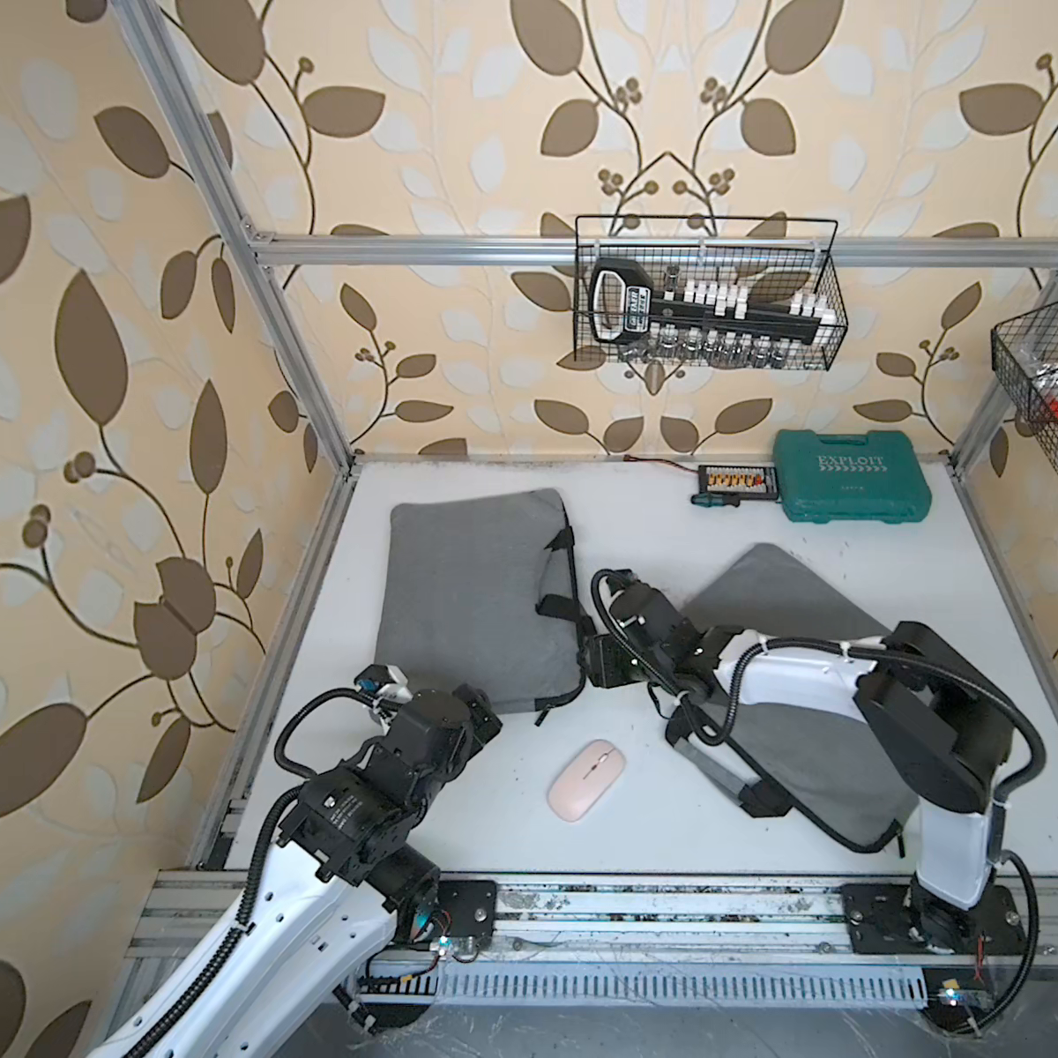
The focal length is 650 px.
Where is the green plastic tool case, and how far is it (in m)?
(878, 477), 1.143 m
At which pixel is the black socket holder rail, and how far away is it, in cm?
(623, 308), 86.8 cm
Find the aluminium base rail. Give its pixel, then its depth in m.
(544, 923), 0.761 m
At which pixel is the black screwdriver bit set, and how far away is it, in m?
(718, 485), 1.173 m
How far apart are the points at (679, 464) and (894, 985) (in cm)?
82.3
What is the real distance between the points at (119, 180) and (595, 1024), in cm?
106.7
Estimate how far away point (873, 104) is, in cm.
80.6
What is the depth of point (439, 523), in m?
1.111
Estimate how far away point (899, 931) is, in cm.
74.3
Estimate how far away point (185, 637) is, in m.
0.843
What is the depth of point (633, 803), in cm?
84.1
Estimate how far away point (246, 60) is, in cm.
77.7
